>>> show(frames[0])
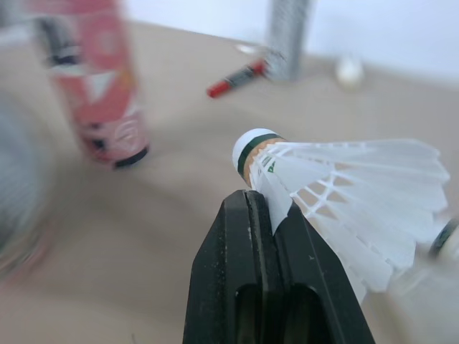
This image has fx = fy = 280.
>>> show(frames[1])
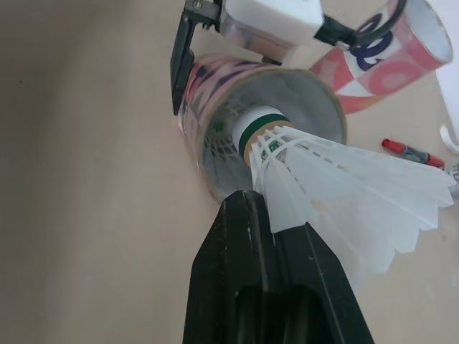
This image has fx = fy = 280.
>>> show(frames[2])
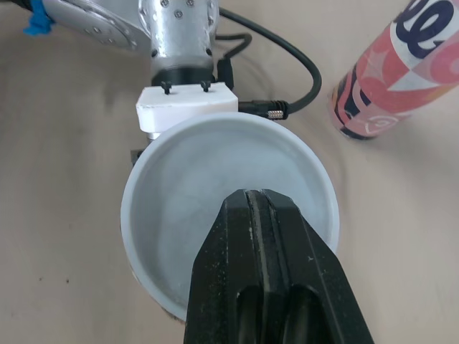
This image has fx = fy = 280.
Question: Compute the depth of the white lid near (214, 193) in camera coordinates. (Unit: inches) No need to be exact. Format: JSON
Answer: {"result_in": 4}

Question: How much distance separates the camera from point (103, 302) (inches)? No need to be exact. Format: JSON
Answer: {"result_in": 8}

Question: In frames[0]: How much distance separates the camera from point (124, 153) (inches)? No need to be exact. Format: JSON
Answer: {"result_in": 10}

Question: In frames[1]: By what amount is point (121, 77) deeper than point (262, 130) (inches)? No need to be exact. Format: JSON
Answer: {"result_in": 5}

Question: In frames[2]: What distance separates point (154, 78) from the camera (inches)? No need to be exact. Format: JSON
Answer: {"result_in": 8}

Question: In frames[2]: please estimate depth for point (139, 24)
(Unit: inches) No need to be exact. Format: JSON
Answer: {"result_in": 7}

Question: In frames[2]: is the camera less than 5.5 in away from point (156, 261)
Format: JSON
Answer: {"result": true}

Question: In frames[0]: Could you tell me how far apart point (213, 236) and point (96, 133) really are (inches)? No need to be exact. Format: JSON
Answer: {"result_in": 8}

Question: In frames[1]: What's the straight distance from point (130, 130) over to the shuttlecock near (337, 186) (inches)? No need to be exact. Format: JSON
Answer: {"result_in": 7}

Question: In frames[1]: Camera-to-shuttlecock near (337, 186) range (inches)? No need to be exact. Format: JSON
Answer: {"result_in": 3}

